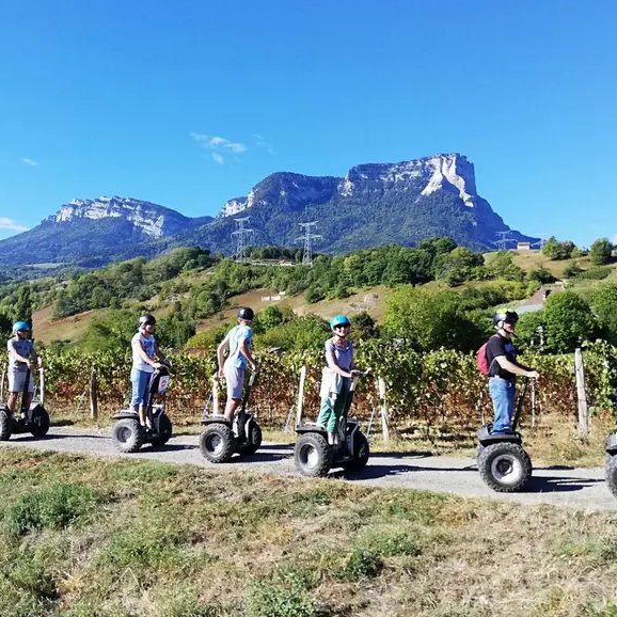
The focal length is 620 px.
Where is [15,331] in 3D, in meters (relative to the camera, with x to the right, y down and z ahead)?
(-4.70, 0.37, 9.90)

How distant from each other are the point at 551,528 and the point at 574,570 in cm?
69

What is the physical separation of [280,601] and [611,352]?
35.9 ft

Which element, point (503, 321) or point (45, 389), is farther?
point (45, 389)

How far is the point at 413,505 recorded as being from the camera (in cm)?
550

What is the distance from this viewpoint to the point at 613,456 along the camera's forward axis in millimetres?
5487

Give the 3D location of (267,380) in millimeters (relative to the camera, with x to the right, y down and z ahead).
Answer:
(-960, 1687, 14430)

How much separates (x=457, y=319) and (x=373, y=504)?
69.7m

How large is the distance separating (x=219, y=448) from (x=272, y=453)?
3.21 ft

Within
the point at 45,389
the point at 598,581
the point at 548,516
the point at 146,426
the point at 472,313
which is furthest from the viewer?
the point at 472,313

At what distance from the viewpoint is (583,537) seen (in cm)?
445

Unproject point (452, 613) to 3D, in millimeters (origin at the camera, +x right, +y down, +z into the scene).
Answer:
(867, 1841, 3716)

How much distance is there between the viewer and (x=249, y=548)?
4.94 metres

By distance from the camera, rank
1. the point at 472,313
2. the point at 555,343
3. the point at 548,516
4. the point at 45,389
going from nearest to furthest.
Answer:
the point at 548,516
the point at 45,389
the point at 555,343
the point at 472,313

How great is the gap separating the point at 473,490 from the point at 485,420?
7.20 metres

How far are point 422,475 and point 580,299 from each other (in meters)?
69.0

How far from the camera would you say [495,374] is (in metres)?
6.32

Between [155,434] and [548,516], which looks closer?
[548,516]

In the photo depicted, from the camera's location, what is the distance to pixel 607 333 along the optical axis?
67.8 metres

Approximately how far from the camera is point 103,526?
224 inches

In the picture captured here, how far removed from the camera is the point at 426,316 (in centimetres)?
7215

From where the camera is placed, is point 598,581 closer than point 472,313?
Yes

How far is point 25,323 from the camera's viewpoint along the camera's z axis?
9.96 meters
